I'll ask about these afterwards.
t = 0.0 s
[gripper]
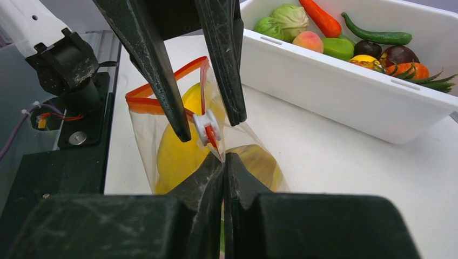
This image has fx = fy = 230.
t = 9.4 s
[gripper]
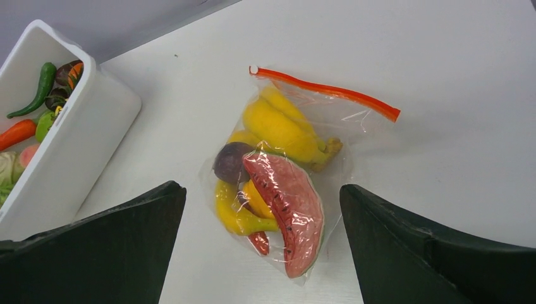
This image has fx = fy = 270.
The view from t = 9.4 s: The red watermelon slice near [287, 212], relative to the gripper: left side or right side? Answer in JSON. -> {"value": "right"}
